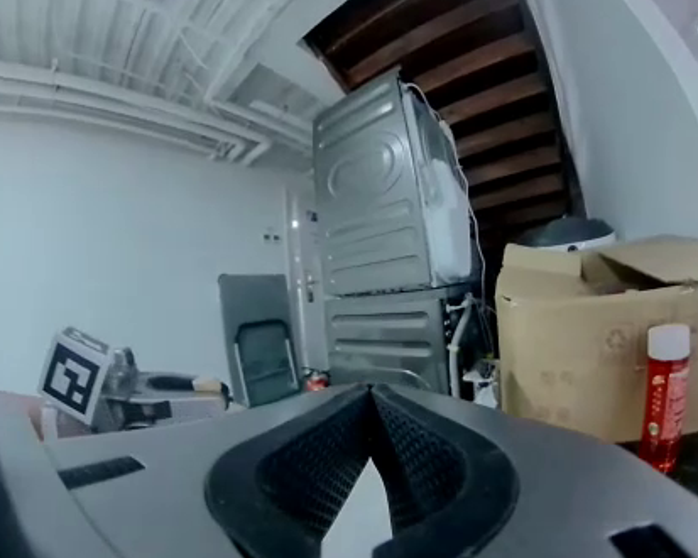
Question: Need depth of the spot at x=183, y=416 from the camera. Give it in centimetres. Just the number.
Answer: 23

Question: The spot at x=262, y=173 or the spot at x=333, y=242, which one's closer?
Answer: spot at x=333, y=242

Question: Say which is more distant from the camera: the spot at x=421, y=70 or the spot at x=223, y=257.
Answer: spot at x=223, y=257

Question: Find the real distance, not the image one, between the spot at x=592, y=112 and the spot at x=421, y=70. Give it in centimetres. Just the number.
Answer: 108

